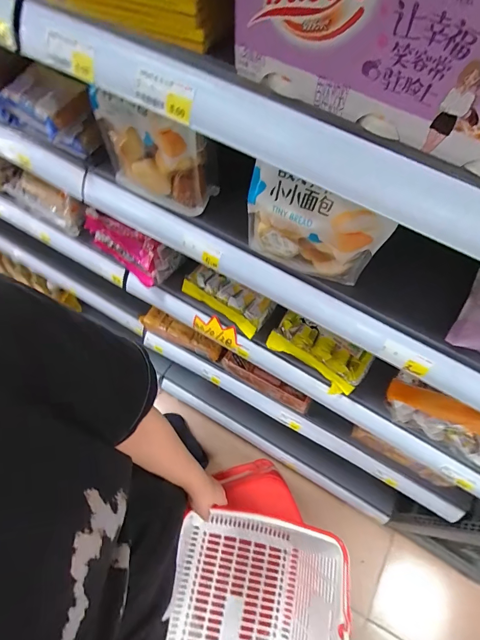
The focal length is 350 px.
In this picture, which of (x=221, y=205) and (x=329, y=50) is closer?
(x=329, y=50)

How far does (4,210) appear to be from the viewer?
0.822m

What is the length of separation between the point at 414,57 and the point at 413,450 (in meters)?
0.613

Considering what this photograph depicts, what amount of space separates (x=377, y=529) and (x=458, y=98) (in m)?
1.412

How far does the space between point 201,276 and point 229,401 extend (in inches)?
27.28

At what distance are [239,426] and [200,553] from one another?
514mm

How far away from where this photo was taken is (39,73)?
1.434 ft

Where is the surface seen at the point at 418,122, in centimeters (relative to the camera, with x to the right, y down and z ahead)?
(12.3, -13.5, 24.0)

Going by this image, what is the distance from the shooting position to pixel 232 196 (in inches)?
20.73

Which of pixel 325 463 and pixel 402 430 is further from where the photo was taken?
pixel 325 463

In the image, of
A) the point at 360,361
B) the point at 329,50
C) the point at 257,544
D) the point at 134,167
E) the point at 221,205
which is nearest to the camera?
the point at 329,50

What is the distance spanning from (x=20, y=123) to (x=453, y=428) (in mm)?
806

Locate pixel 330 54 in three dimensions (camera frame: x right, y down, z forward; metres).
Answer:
(0.061, -0.180, 0.238)

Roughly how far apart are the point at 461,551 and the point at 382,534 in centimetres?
27.2

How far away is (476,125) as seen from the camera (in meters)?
0.224

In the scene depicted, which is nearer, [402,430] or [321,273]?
[321,273]

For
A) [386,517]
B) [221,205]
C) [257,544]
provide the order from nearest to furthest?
[221,205] < [257,544] < [386,517]

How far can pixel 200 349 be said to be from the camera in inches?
36.36

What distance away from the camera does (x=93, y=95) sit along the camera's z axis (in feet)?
1.266

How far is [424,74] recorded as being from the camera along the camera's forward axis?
0.714 feet

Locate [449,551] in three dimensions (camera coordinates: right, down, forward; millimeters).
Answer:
(649, 717, 1085)

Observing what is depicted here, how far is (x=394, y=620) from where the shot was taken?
48.87 inches

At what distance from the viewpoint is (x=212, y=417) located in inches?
52.05
